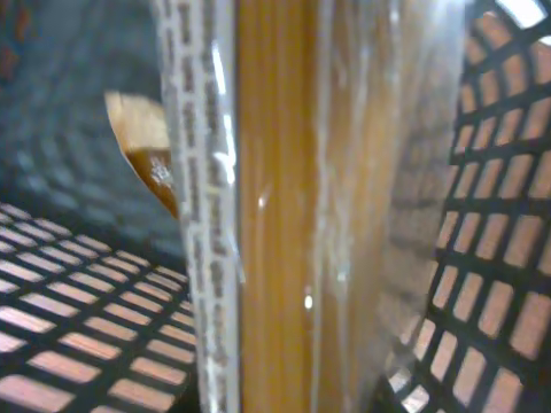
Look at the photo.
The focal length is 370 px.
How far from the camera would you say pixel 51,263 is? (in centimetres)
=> around 25.7 centimetres
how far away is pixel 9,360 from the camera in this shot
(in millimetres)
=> around 158 millimetres
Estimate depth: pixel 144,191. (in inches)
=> around 13.7 inches
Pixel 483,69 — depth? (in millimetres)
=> around 229 millimetres
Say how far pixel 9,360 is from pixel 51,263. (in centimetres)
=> around 11.1 centimetres
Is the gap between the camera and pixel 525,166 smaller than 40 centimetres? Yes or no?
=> yes
